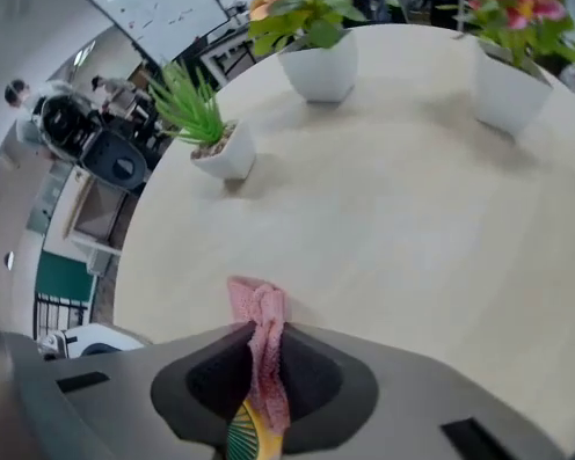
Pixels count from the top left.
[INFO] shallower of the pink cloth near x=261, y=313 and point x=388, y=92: The pink cloth near x=261, y=313
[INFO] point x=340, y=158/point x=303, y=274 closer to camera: Point x=303, y=274
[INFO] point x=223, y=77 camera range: 1150 mm
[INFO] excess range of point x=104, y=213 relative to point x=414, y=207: 1817 mm
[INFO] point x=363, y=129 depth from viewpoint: 157 mm
